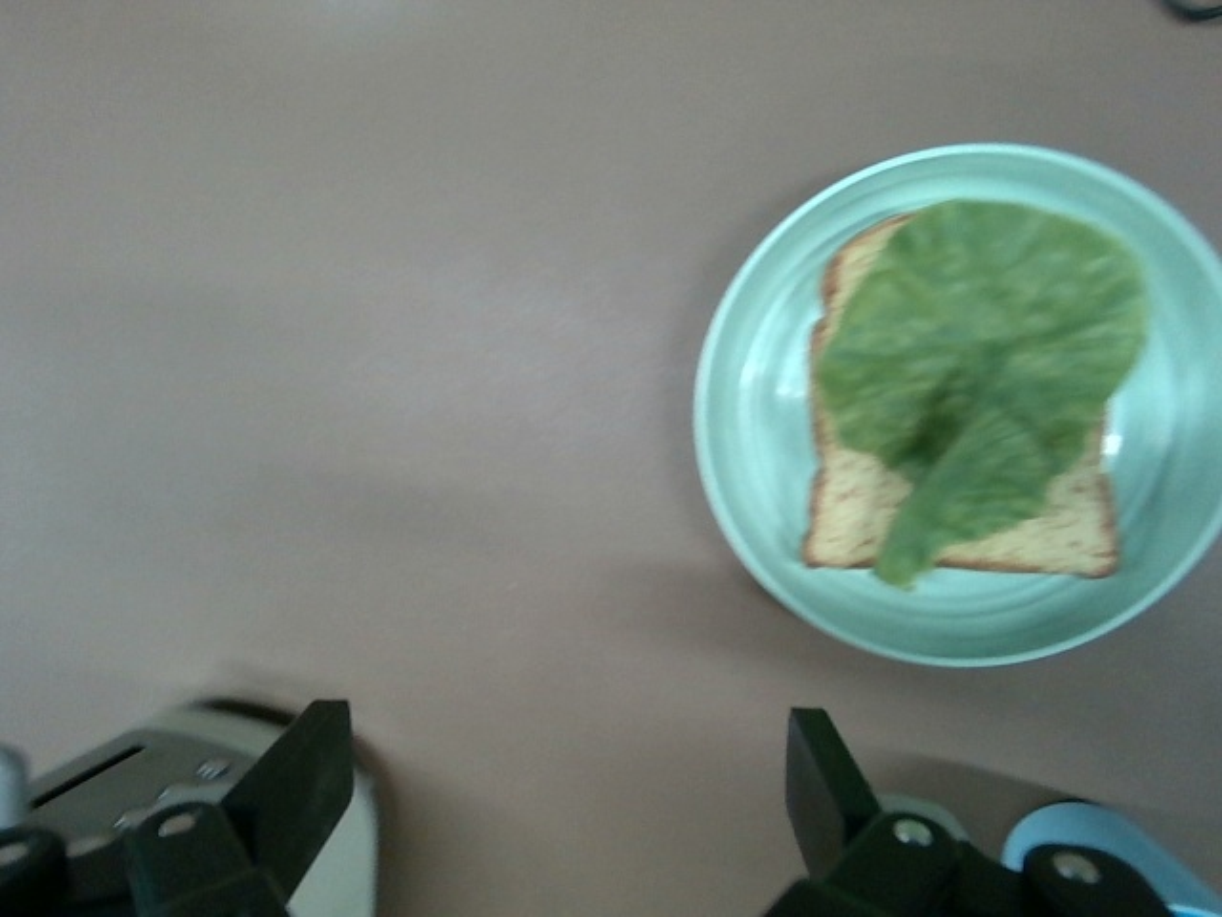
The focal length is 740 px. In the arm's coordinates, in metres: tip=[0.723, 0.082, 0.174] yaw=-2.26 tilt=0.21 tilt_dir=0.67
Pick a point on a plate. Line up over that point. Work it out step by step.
Plate: pixel (961, 619)
Going straight down, the gripper lands at: (675, 586)
Offset right in the picture ≈ 0.119 m
Offset up in the picture ≈ -0.009 m
Picture right, in the arm's axes = (cos(yaw), sin(yaw)) = (cos(-2.26), sin(-2.26)) = (-0.636, -0.772)
Picture up, in the arm's axes = (-sin(yaw), cos(yaw)) = (0.772, -0.636)
Move = offset right × picture right + offset up × picture up = 0.119 × (-0.636, -0.772) + (-0.009) × (0.772, -0.636) = (-0.083, -0.086) m
Target = tip + move = (0.723, 0.082) + (-0.083, -0.086) = (0.640, -0.004) m
Length of the move = √((-0.083)² + (-0.086)²) = 0.120 m
Lined up to begin with (within 0.02 m)? 0.120 ≥ 0.02, so no
